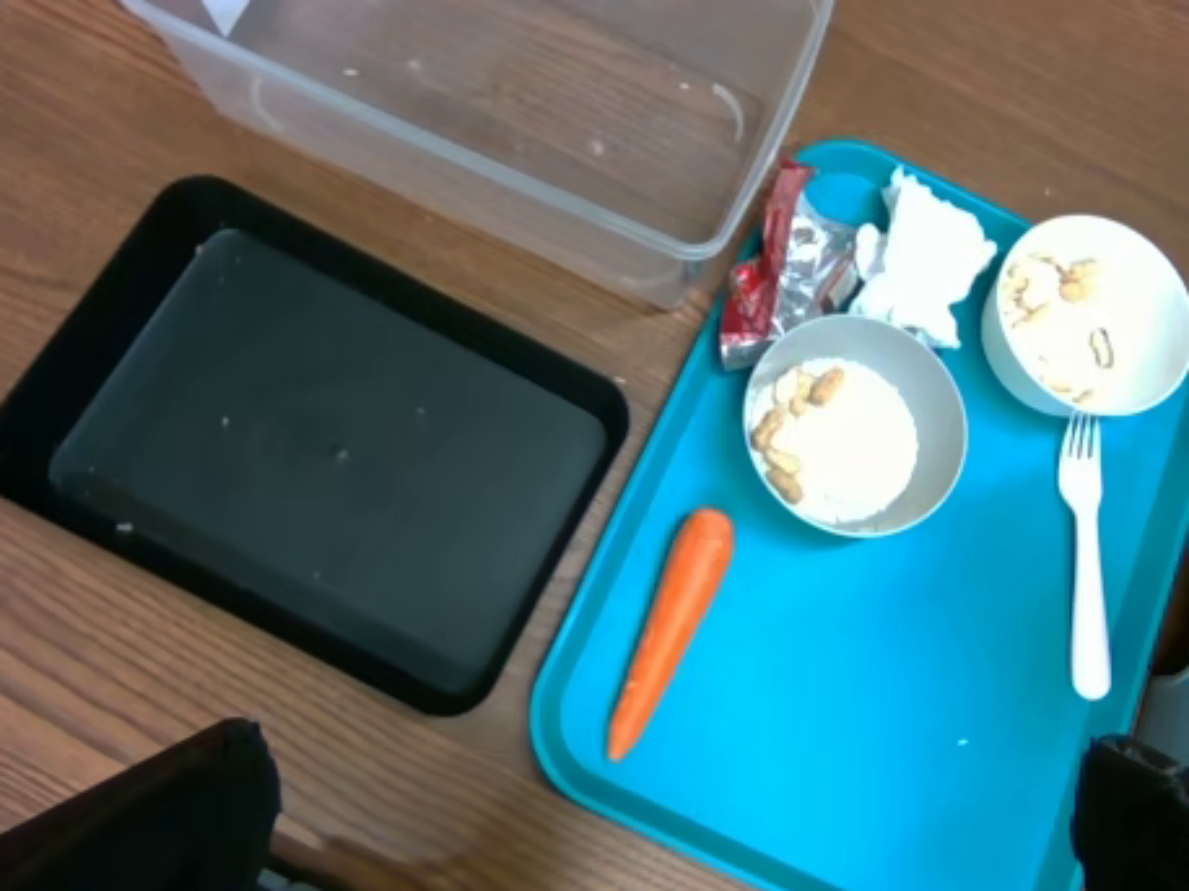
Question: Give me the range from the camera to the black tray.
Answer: 44.7 cm.

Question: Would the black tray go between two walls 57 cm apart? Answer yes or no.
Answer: Yes.

